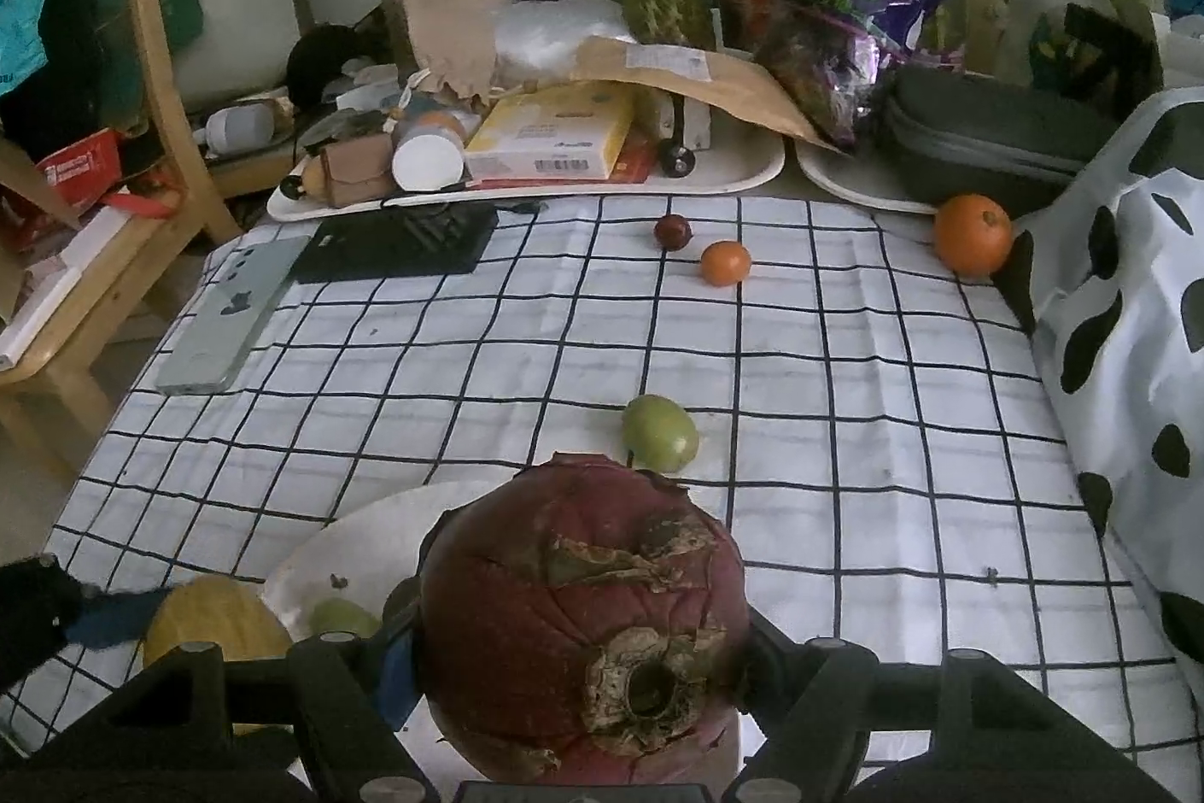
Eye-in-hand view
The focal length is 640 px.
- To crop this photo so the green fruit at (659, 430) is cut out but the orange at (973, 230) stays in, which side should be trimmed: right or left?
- Left.
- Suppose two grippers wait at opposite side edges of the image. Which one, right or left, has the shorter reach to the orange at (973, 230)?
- Right.
